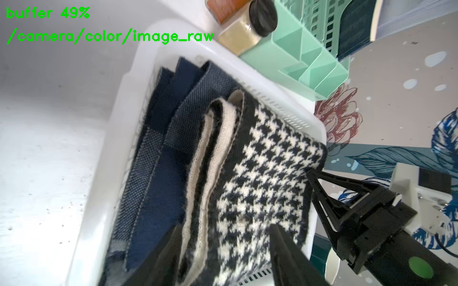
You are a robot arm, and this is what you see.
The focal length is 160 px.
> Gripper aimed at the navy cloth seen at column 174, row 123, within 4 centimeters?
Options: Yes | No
No
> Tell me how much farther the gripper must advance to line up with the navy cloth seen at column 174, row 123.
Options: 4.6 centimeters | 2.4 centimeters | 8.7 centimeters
8.7 centimeters
